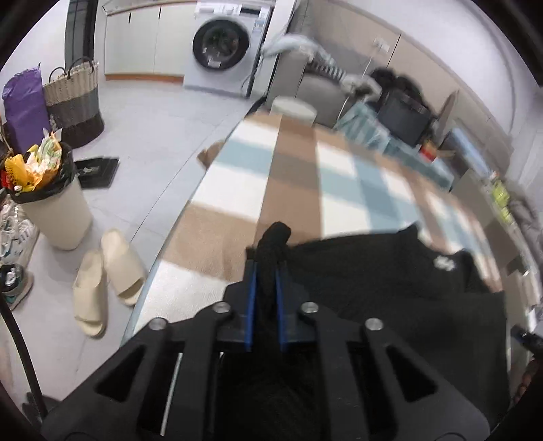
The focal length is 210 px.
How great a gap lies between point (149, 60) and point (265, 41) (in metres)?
1.389

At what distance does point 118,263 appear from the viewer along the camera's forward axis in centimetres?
58.2

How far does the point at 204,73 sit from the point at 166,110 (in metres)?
0.642

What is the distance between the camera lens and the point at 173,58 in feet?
5.429

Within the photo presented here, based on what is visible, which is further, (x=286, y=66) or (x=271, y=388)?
(x=286, y=66)

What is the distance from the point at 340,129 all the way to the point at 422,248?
4.806 feet

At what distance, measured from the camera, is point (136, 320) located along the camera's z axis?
0.427 ft

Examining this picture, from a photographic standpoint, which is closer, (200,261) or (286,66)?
(200,261)

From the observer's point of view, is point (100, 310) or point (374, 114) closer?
point (100, 310)

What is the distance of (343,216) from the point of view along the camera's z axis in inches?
10.40

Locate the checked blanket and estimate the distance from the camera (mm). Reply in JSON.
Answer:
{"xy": [299, 176], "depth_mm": 296}

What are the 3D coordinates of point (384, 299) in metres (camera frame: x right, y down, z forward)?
(0.113, 0.080, 0.164)

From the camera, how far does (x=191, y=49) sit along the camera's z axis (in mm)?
1550

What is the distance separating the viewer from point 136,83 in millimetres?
1796

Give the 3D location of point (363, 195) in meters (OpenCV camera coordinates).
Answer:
(0.158, -0.033, 0.309)

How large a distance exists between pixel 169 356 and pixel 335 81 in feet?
6.353

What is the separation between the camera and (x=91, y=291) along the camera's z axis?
0.481 meters

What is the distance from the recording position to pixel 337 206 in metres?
0.274
